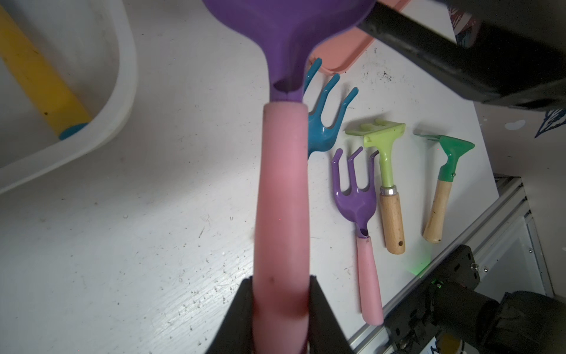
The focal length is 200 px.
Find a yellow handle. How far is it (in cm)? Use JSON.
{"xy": [433, 230], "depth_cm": 29.3}
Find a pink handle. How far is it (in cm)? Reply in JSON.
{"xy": [370, 295], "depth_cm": 24.9}
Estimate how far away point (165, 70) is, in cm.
19.4
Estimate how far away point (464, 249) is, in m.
0.328
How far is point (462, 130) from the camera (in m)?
0.350
